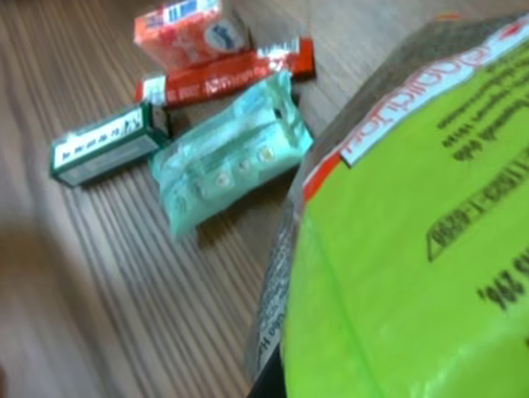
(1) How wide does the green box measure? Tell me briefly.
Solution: Best guess: 1.5 inches.
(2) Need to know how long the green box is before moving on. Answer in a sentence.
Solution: I'd guess 3.8 inches.
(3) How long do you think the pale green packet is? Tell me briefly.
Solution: Around 4.5 inches, longest side.
